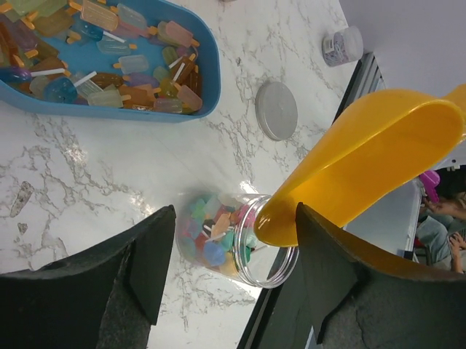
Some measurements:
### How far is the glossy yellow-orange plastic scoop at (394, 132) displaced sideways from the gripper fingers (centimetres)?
right 9.1

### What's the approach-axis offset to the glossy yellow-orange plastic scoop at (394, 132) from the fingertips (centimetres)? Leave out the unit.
4.0

